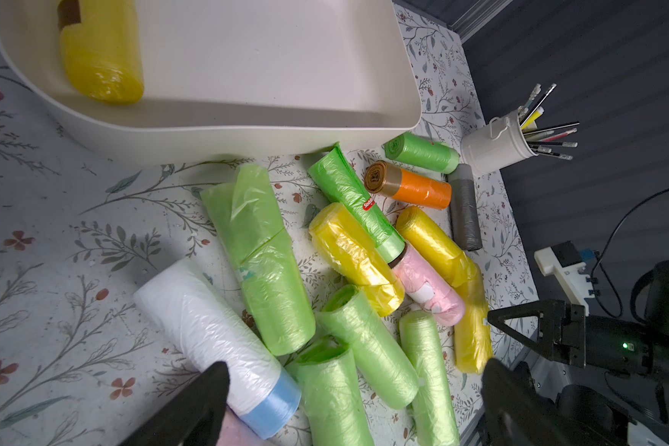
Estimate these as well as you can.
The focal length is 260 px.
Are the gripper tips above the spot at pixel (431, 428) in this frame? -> Yes.
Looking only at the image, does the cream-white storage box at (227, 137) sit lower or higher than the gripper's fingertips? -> Higher.
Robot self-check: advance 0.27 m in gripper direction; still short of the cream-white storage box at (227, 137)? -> No.
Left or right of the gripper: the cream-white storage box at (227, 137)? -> Left.
